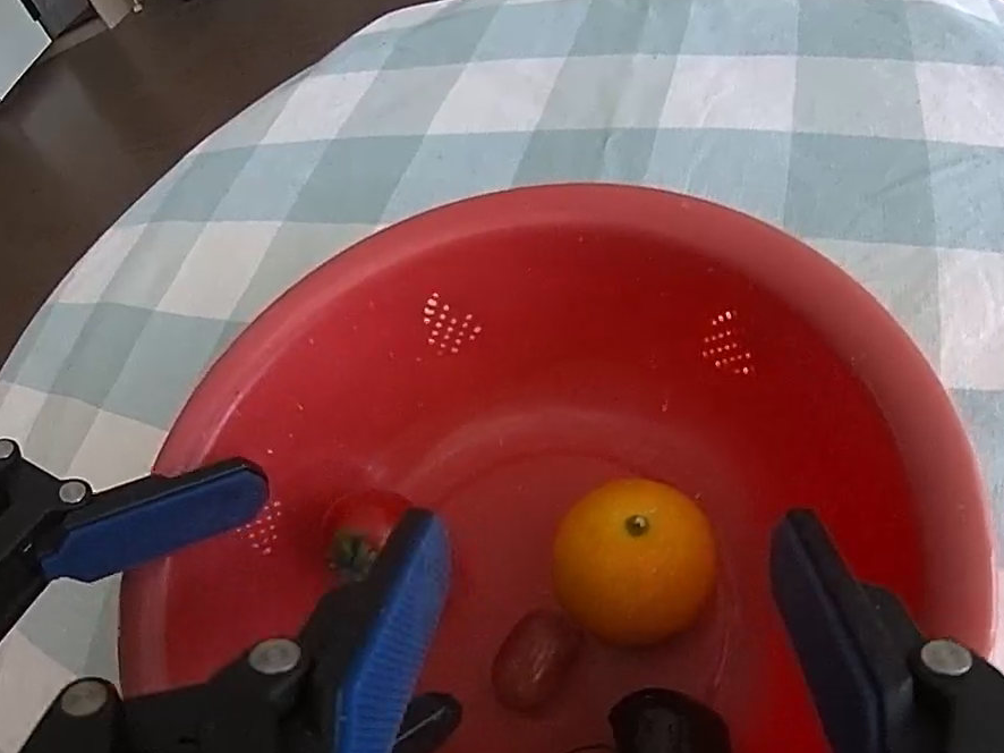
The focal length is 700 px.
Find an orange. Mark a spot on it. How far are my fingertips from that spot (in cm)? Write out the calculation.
Where the fingertips would meet: pixel (611, 538), depth ≈ 12.9 cm
Orange: pixel (632, 553), depth ≈ 14.4 cm
Forward = object depth − fingertip depth = 14.4 − 12.9 = 1.5 cm
Right of the fingertips ≈ 0.5 cm
Down from the fingertips ≈ 0.8 cm
Total distance = √(forward² + right² + down²) = √(1.5² + 0.5² + 0.8²) = 1.8 cm
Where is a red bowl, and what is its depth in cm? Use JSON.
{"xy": [500, 354], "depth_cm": 20.1}
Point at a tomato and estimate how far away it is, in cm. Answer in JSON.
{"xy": [362, 518], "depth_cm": 17.2}
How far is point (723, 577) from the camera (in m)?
0.169
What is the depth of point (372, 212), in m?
0.278
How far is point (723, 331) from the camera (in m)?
0.173
